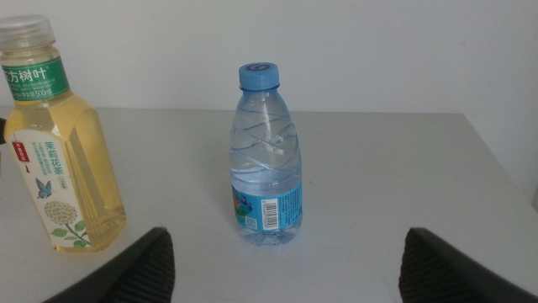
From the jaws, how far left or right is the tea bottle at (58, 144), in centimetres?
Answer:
17.1 centimetres to the left
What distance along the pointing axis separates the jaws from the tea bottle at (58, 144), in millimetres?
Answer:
179 millimetres
